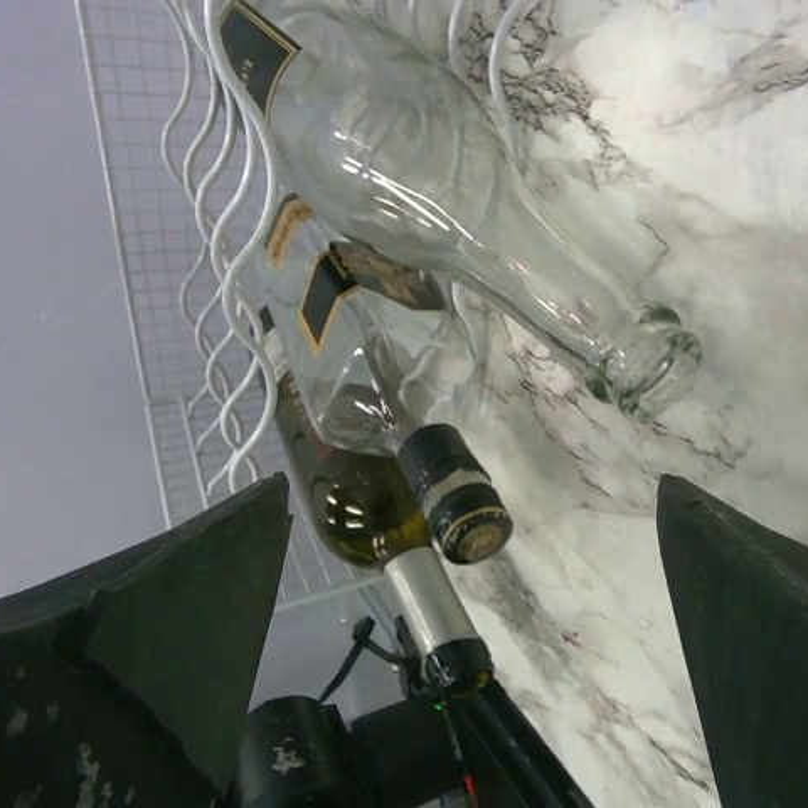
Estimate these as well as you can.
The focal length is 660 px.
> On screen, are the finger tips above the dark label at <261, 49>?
no
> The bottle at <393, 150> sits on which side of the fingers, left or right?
left
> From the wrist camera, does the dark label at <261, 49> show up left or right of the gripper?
left
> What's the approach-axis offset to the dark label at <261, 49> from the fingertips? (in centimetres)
20.5 centimeters
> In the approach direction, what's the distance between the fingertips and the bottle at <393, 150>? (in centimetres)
14.5 centimeters
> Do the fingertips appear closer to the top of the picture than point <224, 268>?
no
